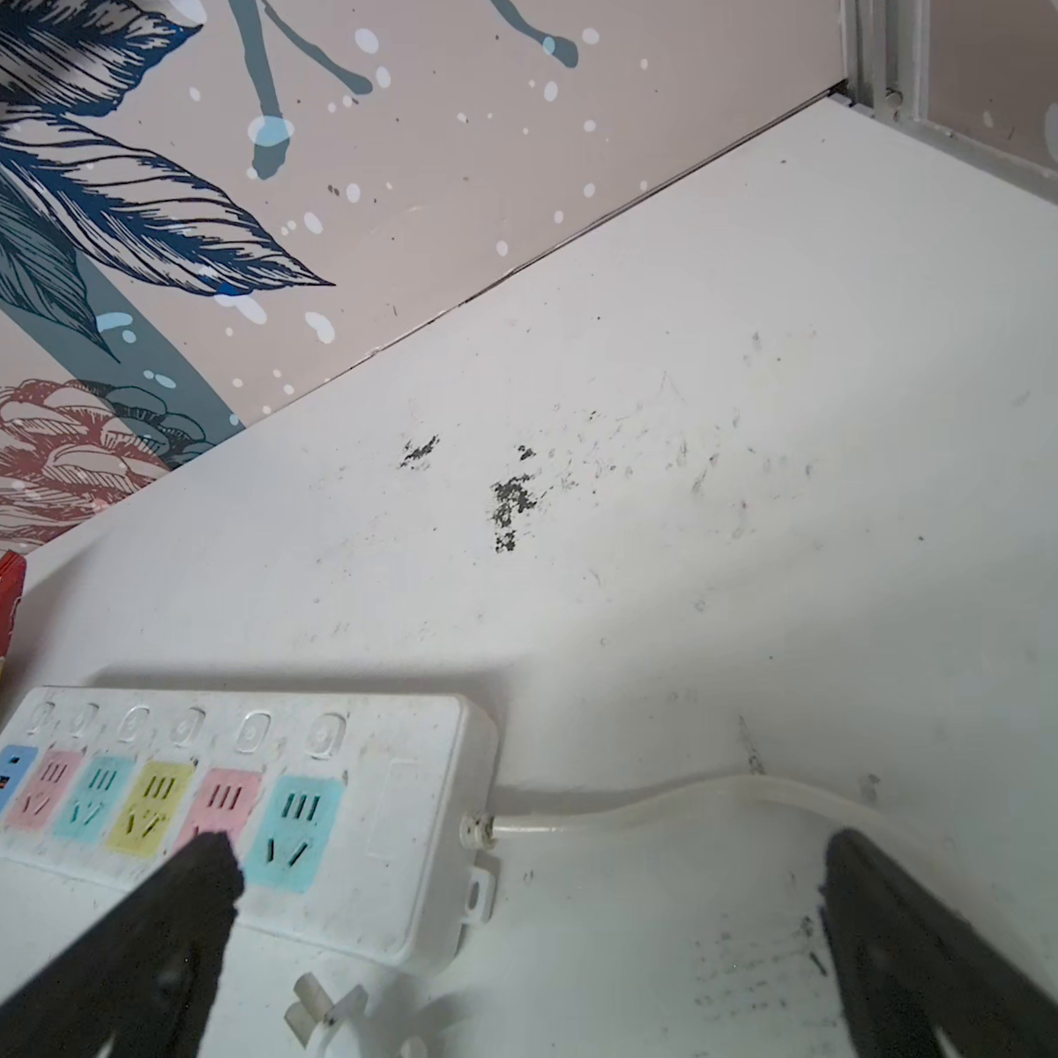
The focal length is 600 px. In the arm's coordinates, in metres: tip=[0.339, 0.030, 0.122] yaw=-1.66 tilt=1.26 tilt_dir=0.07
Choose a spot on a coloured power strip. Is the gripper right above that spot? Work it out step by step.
Coloured power strip: at (399, 805)
Where the gripper would land: (687, 969)
Gap right in the image ≈ -0.081 m
Gap up in the image ≈ 0.043 m
Image right, in the arm's axes = (cos(yaw), sin(yaw)) = (cos(-1.66), sin(-1.66)) = (-0.089, -0.996)
Image up, in the arm's axes = (-sin(yaw), cos(yaw)) = (0.996, -0.089)
Move = gap right · image right + gap up · image up = -0.081 · (-0.089, -0.996) + 0.043 · (0.996, -0.089) = (0.050, 0.077) m
Target = tip + move = (0.339, 0.030) + (0.050, 0.077) = (0.389, 0.107) m
Length of the move = √(0.050² + 0.077²) = 0.092 m
Lined up (within 0.02 m)? 0.092 ≥ 0.02, so no
